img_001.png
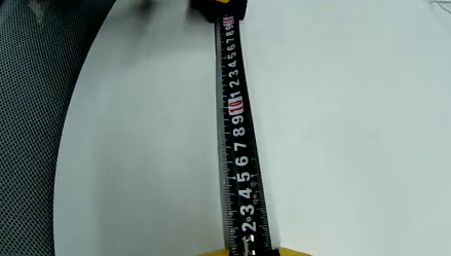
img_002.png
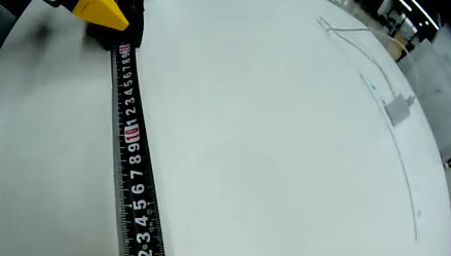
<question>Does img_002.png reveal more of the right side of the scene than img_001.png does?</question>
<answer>yes</answer>
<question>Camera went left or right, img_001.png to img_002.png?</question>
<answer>right</answer>
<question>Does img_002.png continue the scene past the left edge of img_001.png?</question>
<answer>no</answer>
